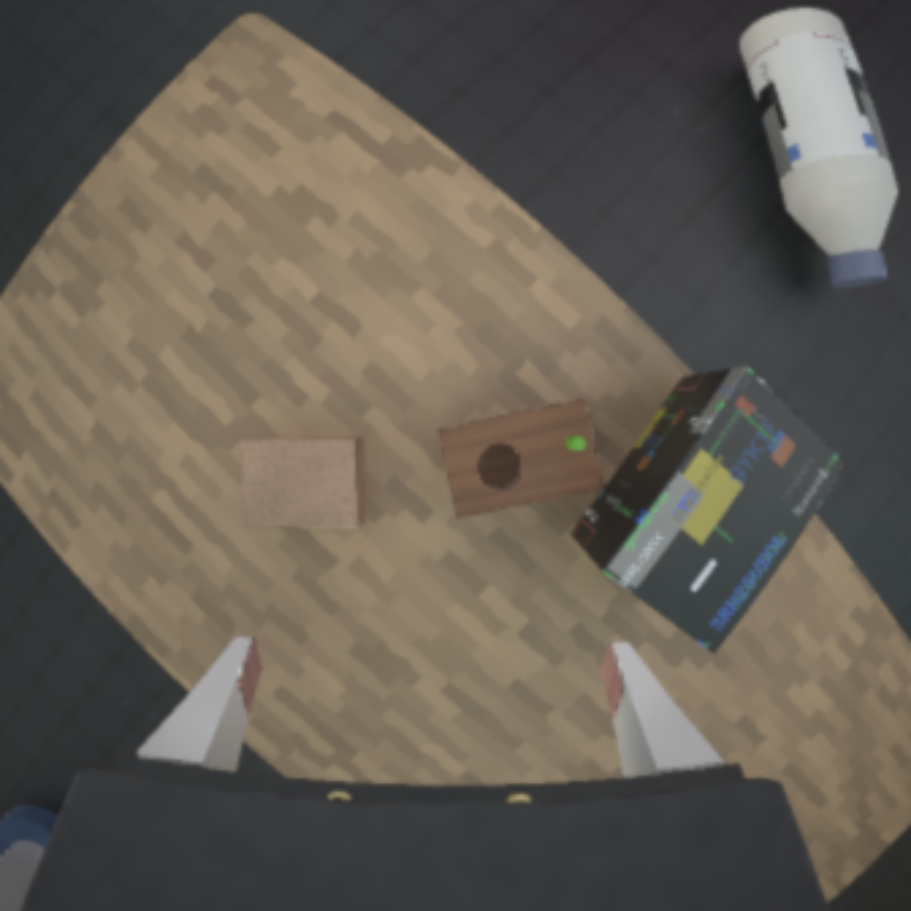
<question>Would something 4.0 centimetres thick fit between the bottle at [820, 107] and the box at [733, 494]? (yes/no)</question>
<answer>yes</answer>
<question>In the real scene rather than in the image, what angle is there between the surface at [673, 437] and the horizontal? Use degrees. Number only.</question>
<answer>90</answer>
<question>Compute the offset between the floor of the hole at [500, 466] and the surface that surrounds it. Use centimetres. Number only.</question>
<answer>1.4</answer>
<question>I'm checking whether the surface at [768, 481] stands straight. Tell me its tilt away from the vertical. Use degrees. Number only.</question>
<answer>90</answer>
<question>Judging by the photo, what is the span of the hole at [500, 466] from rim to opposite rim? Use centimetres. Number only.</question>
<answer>1.9</answer>
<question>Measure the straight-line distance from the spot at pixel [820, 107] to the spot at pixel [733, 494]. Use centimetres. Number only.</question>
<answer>18.8</answer>
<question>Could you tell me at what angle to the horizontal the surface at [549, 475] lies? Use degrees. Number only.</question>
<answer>0</answer>
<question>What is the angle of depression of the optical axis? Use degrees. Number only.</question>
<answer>86</answer>
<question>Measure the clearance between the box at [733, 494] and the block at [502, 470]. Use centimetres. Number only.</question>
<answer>0.9</answer>
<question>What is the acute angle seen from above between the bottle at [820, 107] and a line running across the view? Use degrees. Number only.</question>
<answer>83</answer>
